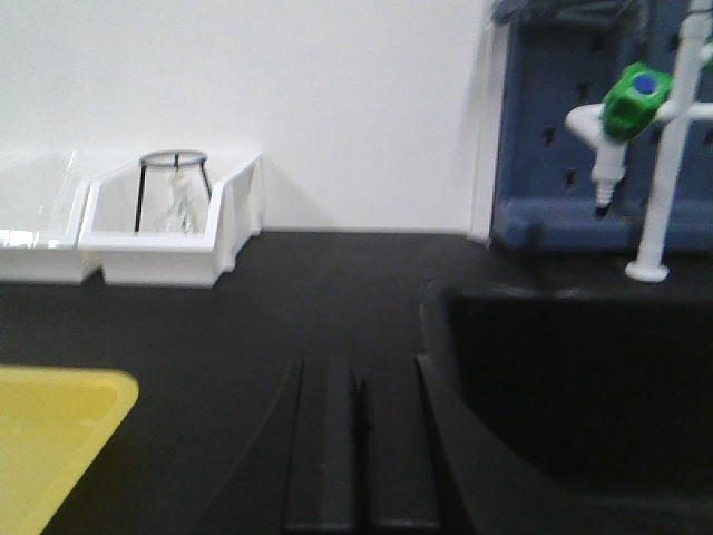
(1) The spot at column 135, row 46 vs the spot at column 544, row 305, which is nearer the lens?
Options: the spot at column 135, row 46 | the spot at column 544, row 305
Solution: the spot at column 544, row 305
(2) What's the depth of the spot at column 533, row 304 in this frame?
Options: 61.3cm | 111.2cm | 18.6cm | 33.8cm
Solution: 61.3cm
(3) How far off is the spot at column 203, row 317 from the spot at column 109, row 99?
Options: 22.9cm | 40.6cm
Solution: 40.6cm
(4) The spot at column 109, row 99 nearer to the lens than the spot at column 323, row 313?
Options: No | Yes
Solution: No
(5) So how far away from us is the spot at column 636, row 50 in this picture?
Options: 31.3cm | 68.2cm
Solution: 68.2cm
